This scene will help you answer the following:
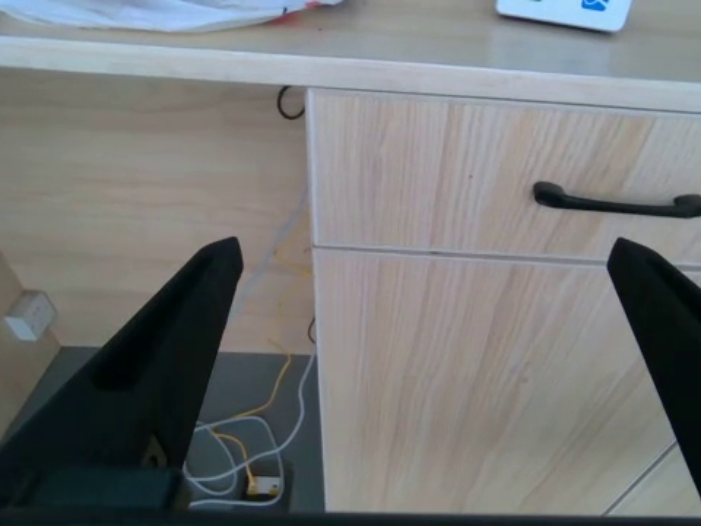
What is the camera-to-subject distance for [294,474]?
107.4 centimetres

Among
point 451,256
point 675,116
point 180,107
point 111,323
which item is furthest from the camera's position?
point 111,323

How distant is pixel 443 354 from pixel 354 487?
0.344m

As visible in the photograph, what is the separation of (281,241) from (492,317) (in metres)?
0.674

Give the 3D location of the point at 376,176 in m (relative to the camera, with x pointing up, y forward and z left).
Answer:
(0.059, 0.334, -0.018)

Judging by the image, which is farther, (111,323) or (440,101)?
(111,323)

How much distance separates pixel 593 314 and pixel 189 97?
72.3 cm

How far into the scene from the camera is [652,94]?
0.921 feet

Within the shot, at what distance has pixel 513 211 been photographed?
345mm

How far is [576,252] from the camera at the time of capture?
0.366m

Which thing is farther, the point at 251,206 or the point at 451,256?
the point at 251,206

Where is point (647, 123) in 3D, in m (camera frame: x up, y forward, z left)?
(0.088, 0.293, -0.187)

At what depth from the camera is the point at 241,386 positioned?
4.009ft

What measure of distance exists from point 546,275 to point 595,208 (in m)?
0.081

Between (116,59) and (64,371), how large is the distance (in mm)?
1198

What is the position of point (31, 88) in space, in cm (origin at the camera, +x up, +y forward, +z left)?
(28.9, 86.1, 52.5)

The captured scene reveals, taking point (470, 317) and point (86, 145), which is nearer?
point (470, 317)

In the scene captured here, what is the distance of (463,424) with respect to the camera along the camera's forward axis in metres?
0.554

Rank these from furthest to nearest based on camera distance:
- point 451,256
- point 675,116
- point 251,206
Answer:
point 251,206
point 451,256
point 675,116

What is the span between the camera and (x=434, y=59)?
0.290 metres

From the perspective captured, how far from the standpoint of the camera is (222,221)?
1013mm

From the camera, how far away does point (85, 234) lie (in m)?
1.068

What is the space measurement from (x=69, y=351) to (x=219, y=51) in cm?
125.7
